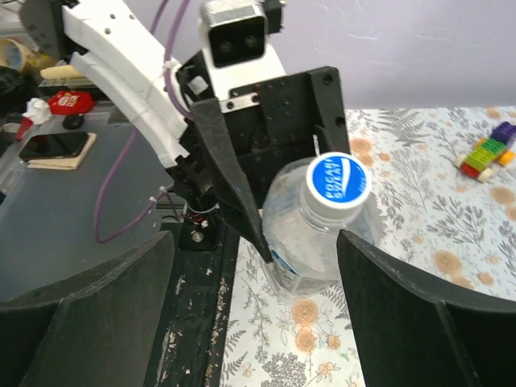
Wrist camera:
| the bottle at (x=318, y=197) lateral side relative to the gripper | right |
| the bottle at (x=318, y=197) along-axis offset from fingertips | 0.7 cm |
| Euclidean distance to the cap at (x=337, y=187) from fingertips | 4.4 cm |
